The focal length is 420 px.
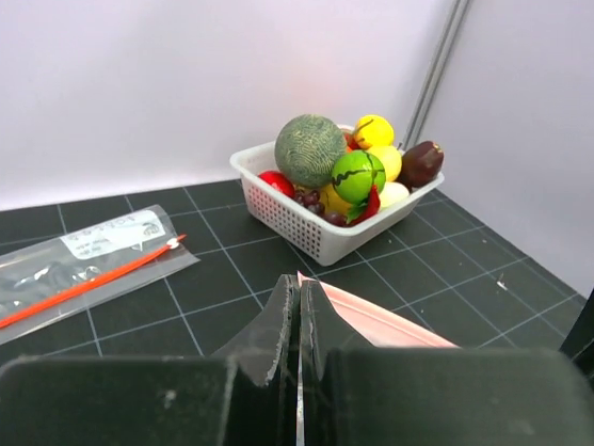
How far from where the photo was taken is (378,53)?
88.4 centimetres

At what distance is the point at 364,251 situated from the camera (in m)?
0.725

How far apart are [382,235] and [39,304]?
0.546m

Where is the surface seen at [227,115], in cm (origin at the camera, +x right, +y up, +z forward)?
(-12.7, 19.7, 78.2)

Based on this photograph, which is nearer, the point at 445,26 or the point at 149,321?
the point at 149,321

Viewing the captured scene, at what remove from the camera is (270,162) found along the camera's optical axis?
75.4cm

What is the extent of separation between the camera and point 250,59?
743 millimetres

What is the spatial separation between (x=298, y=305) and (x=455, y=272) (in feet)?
2.204

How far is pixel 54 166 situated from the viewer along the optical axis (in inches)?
26.44

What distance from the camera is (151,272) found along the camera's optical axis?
593 millimetres

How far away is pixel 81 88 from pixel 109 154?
11.5 cm

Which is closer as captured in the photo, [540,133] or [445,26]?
[540,133]

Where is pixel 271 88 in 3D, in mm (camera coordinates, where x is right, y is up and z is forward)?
(-48, 254, 799)

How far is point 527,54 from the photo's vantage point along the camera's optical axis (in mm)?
808

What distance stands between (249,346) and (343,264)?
1.998 feet

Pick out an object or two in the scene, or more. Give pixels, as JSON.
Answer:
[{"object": "zipper", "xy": [378, 316]}]

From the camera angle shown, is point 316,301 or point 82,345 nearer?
point 316,301

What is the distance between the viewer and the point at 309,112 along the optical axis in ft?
2.889
